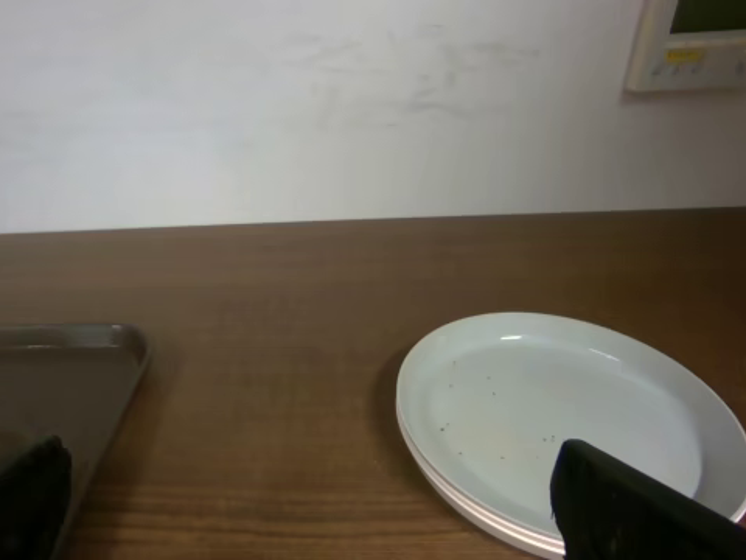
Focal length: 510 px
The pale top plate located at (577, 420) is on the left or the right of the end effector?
Right
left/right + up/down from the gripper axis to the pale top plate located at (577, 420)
16.7 centimeters to the right and 14.0 centimeters down
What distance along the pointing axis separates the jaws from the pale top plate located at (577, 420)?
17.7 centimeters
